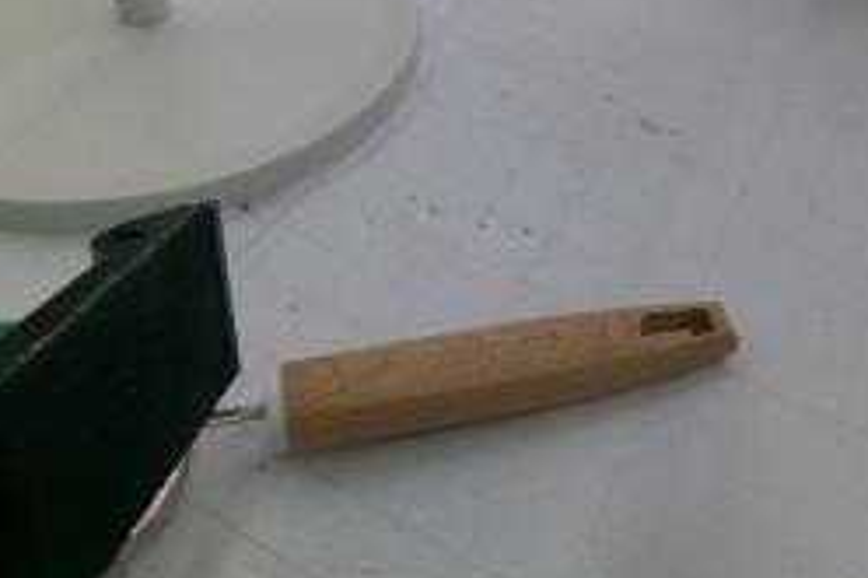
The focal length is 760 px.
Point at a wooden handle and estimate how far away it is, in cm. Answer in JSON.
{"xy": [505, 369], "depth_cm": 18.6}
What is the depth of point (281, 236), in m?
0.232
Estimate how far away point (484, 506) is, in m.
0.178
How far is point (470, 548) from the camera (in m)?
0.171
